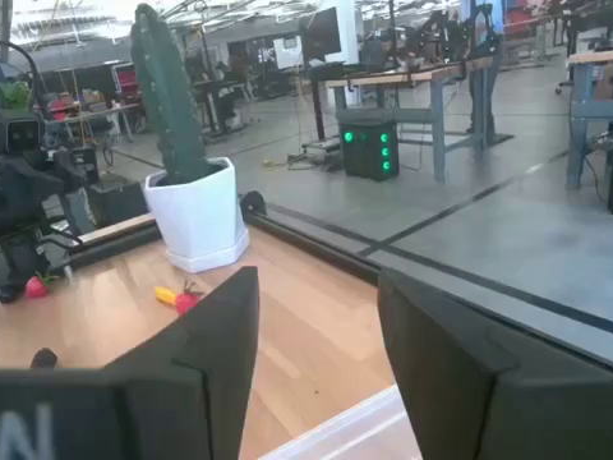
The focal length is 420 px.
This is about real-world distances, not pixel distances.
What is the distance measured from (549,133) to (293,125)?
2736 mm

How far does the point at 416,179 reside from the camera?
3.543 metres

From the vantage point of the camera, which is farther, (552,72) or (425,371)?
(552,72)

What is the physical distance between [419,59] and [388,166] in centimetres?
100.2

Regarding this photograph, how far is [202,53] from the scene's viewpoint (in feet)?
15.251

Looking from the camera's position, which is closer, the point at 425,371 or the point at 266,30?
the point at 425,371

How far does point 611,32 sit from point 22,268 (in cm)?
334.8

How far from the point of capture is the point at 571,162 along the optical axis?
292.6cm

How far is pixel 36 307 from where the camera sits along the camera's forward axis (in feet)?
1.887

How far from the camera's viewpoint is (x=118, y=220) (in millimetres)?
2500

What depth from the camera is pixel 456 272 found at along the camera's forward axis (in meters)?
2.120

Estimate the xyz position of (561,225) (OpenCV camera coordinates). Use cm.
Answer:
(142.6, -2.6, 242.3)

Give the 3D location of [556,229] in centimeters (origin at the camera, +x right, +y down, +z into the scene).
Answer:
(137.7, -0.4, 238.5)

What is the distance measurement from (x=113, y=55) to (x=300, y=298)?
4.639m

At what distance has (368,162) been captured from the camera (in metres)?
3.702

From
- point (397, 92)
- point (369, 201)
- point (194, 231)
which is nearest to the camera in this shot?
point (194, 231)

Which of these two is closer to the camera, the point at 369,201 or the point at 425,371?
the point at 425,371

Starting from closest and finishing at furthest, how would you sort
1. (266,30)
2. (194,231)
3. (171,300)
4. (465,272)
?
(171,300)
(194,231)
(465,272)
(266,30)

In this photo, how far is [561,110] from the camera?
4.964 metres

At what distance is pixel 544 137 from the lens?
4073mm

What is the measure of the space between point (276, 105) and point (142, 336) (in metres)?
4.954

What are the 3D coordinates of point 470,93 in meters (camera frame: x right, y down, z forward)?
(1.435, -1.197, 3.737)

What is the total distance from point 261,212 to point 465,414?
750mm
